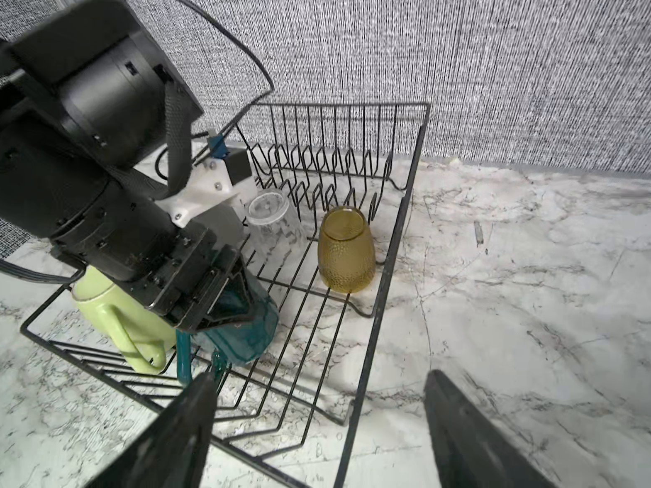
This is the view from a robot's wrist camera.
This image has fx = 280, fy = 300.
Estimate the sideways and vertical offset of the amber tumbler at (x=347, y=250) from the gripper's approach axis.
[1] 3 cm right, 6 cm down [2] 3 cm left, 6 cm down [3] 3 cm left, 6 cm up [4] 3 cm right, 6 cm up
1
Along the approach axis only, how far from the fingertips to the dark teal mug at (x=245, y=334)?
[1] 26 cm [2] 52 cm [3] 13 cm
3
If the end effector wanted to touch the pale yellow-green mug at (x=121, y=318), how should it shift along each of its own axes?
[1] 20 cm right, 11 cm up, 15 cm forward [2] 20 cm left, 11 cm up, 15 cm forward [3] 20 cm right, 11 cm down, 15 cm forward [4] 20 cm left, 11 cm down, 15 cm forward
4
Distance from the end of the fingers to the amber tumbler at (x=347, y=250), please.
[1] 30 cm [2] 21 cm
2
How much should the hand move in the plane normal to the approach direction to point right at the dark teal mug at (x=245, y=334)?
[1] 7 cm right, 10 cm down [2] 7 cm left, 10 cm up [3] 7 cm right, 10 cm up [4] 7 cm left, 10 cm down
4
